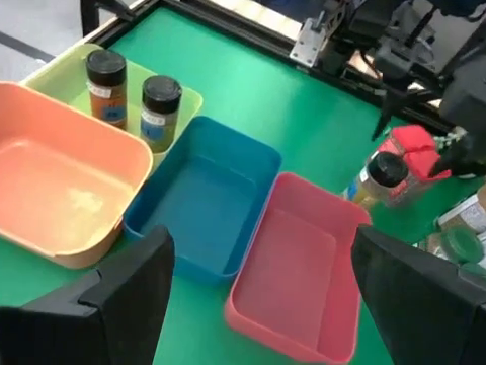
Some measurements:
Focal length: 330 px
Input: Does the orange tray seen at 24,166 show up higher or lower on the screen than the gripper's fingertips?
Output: higher
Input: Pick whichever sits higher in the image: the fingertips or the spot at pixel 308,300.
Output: the fingertips
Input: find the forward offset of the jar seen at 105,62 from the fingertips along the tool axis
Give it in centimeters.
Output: 30.2
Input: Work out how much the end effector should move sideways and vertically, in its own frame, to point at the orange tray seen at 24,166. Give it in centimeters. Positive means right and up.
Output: -25.8, -5.5
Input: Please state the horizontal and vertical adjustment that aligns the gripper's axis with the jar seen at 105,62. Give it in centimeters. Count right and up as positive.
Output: -15.5, 6.1
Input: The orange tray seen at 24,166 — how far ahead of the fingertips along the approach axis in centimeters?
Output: 27.5
